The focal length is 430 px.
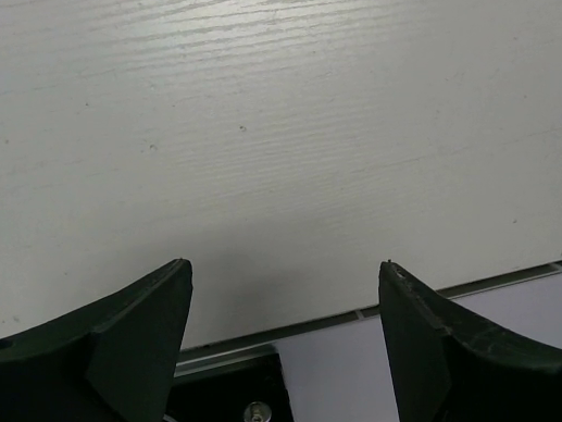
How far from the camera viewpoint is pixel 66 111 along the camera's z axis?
0.811 ft

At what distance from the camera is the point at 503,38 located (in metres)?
0.257

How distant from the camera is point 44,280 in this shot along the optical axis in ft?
0.877

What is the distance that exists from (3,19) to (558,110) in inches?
13.07

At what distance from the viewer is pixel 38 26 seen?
23.7 cm

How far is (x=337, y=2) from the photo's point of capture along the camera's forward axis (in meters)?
0.245

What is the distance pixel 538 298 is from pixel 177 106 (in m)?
0.278

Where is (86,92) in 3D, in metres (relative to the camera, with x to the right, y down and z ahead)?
(-0.110, -0.067, 0.246)

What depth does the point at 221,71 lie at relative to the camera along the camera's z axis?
24.9 centimetres

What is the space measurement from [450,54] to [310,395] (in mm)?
244

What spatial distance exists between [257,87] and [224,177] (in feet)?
0.186

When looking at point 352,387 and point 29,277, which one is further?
point 352,387

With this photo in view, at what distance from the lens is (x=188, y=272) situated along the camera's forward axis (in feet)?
0.496

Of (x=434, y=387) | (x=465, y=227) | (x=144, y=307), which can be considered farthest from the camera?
(x=465, y=227)

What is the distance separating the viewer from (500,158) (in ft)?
0.896

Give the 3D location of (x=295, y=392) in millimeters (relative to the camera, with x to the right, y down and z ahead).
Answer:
(10, 128, 298)

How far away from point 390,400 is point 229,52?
261 millimetres

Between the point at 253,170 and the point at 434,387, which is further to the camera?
the point at 253,170

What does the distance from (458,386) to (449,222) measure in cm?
22.4

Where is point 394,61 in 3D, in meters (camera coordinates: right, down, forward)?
(0.068, -0.090, 0.255)

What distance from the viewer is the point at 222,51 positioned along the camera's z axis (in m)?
0.247

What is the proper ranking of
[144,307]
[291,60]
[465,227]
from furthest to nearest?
[465,227], [291,60], [144,307]
